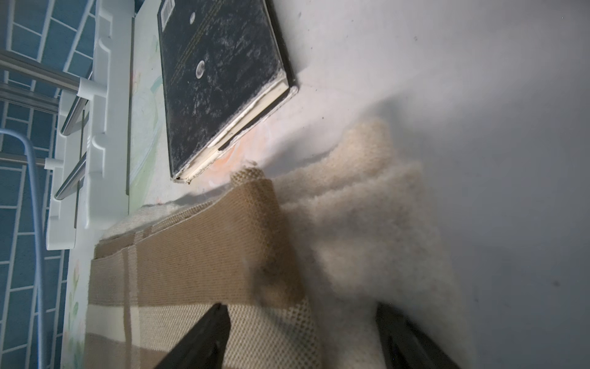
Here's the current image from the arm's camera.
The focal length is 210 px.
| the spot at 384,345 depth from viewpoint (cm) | 8 |
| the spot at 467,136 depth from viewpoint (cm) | 8 |
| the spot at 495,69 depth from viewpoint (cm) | 8 |
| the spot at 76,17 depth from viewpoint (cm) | 40 |
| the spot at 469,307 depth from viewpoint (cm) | 8 |
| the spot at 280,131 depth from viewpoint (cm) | 14 |
